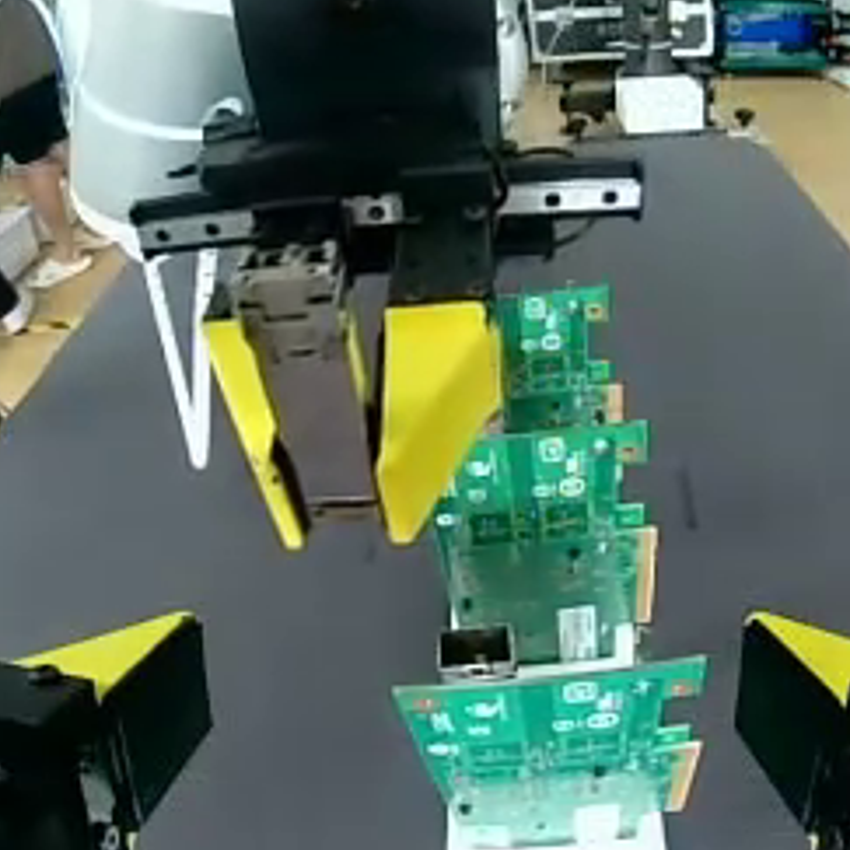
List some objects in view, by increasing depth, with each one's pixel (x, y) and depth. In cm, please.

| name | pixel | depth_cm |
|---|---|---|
| green circuit board | [547, 757] | 15.9 |
| green circuit board | [554, 484] | 20.9 |
| green circuit board | [571, 599] | 24.2 |
| green circuit board | [543, 337] | 26.8 |
| green circuit board | [596, 400] | 28.6 |

